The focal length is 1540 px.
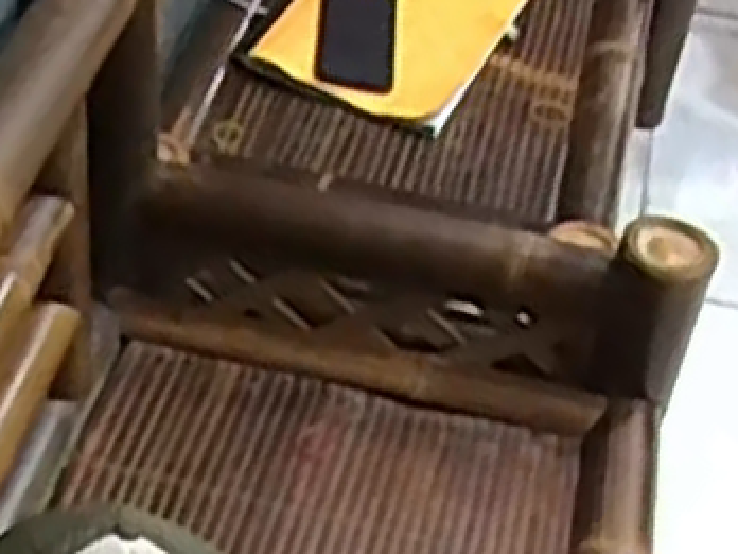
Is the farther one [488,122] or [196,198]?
[488,122]

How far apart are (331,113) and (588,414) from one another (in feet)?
1.266

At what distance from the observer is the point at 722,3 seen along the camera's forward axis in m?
2.247

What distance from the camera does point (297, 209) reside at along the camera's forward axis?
1217 mm

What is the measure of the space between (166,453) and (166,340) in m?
0.132

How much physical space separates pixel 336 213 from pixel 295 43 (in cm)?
31.2

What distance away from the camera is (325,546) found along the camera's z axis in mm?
1117

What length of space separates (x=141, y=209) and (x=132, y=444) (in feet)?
0.627

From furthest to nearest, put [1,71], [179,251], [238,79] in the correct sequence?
[238,79]
[179,251]
[1,71]

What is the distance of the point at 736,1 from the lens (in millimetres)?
2255

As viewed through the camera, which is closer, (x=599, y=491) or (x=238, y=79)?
(x=599, y=491)

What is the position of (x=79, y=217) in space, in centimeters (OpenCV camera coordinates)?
(-20.3, -4.2, 107.2)

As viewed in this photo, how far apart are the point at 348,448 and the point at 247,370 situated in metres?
0.114

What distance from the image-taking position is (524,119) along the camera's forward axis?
4.855 feet

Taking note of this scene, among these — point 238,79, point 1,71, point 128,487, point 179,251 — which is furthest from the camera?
point 238,79

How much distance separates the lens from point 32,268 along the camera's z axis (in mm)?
1007

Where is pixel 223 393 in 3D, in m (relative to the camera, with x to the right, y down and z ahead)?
(-0.115, 0.092, 1.217)

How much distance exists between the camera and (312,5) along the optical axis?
1.530 m

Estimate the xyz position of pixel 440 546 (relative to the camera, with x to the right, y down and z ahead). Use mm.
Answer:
(52, 197, 1134)

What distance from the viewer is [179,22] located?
1.477 m

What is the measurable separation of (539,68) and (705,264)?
1.403ft

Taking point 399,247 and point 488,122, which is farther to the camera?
point 488,122

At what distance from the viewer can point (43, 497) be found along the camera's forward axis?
1108 mm
